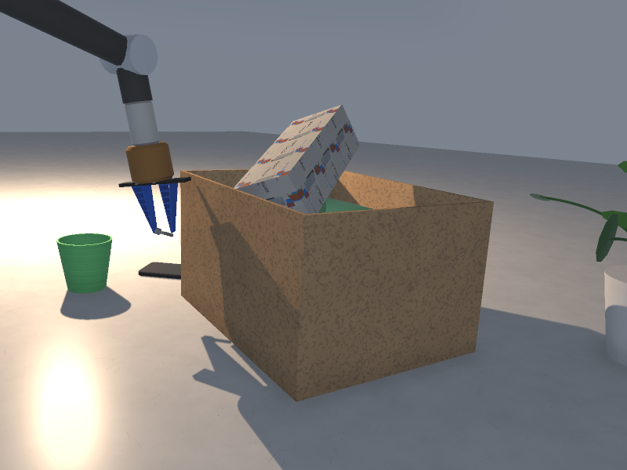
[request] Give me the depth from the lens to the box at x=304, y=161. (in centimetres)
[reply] 74.6 cm
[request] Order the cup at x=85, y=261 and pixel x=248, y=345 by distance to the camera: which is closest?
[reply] pixel x=248, y=345
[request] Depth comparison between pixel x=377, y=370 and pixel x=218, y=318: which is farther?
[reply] pixel x=218, y=318
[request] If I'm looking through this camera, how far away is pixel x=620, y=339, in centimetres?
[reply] 76.5 cm
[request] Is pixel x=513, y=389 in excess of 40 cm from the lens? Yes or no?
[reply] yes
